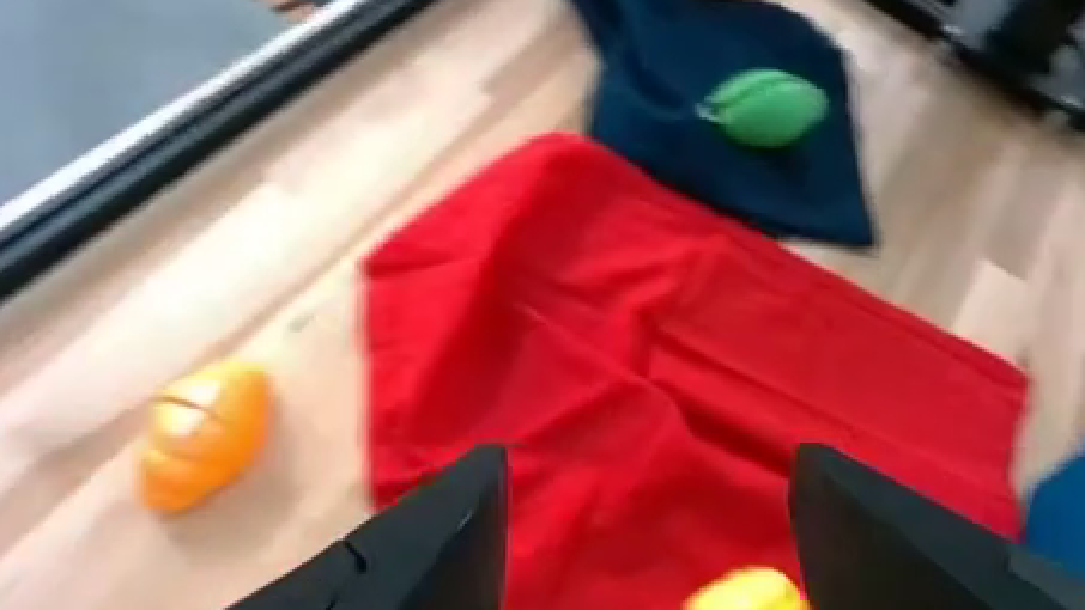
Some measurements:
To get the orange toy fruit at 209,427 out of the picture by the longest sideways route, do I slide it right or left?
Right.
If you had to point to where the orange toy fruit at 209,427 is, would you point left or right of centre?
Left.
